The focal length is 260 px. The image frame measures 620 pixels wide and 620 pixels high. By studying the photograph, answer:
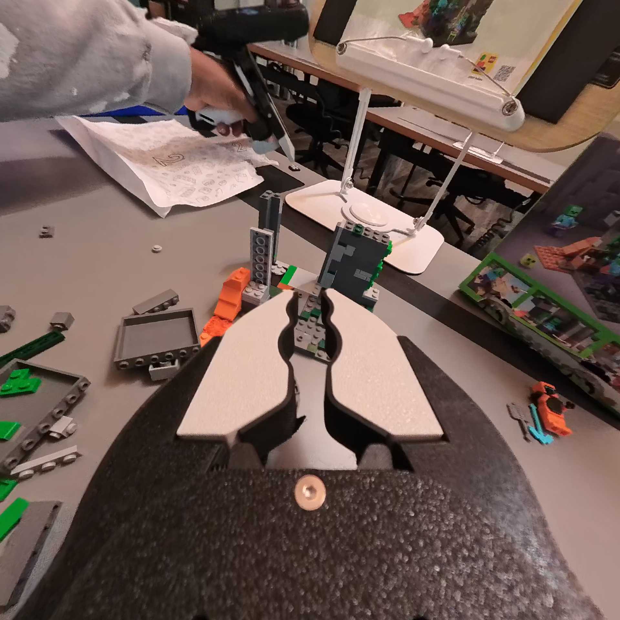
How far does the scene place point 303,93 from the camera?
1.510 m

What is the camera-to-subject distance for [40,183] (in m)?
0.283

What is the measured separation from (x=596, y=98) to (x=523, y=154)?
5.637 feet

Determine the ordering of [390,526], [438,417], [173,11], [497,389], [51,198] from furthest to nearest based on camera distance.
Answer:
[173,11]
[51,198]
[497,389]
[438,417]
[390,526]

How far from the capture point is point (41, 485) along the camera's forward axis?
12.7 centimetres

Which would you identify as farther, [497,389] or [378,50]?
[378,50]

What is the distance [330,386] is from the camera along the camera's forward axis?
7.6 centimetres

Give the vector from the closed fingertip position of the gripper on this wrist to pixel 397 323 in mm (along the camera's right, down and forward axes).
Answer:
(88, 22, 119)

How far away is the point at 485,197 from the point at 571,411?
1.437 metres

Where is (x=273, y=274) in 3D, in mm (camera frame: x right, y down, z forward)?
(-38, -36, 264)

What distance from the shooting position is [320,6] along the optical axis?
0.307 metres

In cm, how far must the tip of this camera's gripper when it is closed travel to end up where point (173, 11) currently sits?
434.5

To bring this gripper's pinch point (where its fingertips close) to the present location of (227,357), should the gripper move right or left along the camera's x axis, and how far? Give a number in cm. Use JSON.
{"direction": "left", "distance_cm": 2.7}

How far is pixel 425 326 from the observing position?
0.886ft

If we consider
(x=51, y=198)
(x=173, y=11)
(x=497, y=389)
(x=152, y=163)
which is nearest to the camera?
(x=497, y=389)

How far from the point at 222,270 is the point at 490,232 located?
4.705ft

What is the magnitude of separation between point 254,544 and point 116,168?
0.404 meters

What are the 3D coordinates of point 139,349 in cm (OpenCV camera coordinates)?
(-11.8, 2.7, 18.1)

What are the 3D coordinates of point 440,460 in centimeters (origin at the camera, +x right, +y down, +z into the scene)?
(2.9, 3.4, 5.8)

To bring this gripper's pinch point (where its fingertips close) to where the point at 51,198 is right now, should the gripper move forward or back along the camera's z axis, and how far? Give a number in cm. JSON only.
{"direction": "forward", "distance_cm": 12.6}

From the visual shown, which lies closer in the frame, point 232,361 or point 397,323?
point 232,361

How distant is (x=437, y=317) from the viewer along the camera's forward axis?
0.286 metres

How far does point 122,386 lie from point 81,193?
25.1cm

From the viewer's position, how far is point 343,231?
0.219 meters

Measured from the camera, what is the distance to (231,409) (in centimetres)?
6.9

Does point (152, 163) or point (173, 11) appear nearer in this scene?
point (152, 163)

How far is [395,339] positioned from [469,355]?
21.0 centimetres
